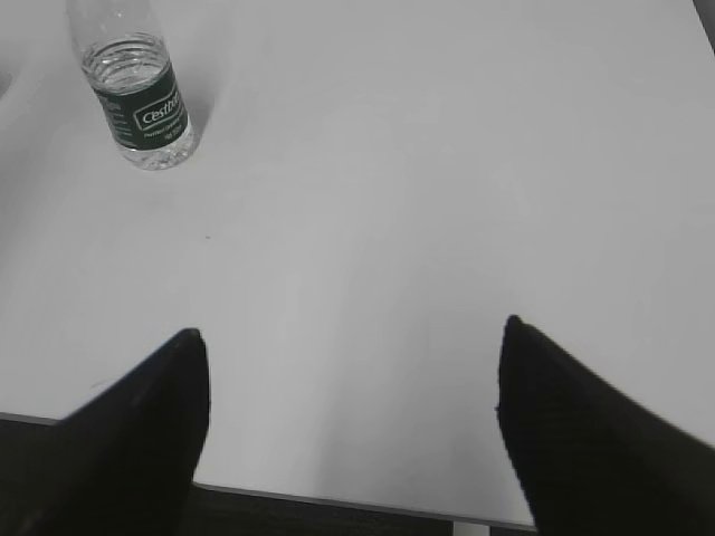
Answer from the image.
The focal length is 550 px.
The gap from the gripper tips to the bottle is around 314 mm.
